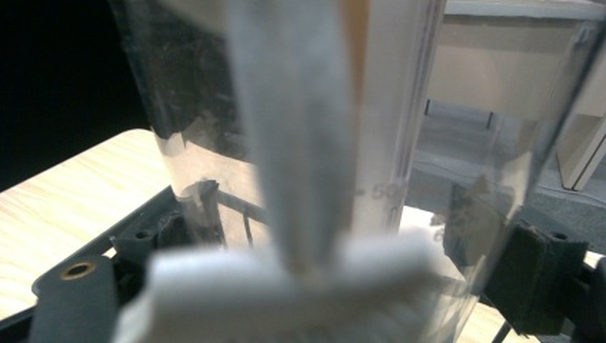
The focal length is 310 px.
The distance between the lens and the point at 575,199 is 121.6 centimeters.
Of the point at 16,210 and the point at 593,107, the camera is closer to the point at 16,210.
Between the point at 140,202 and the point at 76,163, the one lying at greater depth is the point at 76,163.
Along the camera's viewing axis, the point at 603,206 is 117.8 centimeters out.
